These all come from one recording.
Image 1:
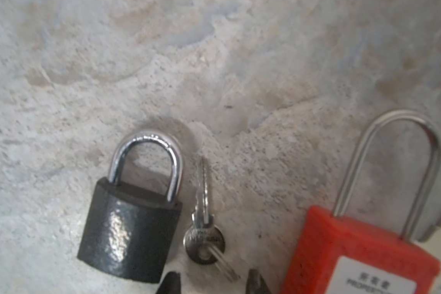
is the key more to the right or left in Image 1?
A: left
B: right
B
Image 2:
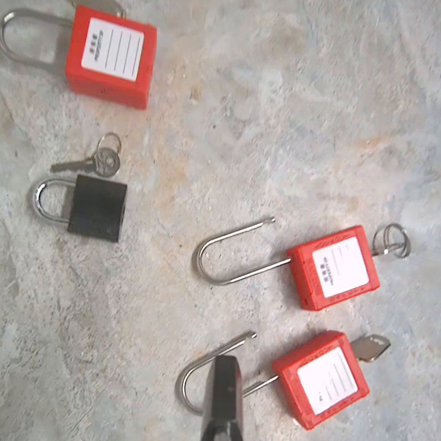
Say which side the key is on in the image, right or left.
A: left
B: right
A
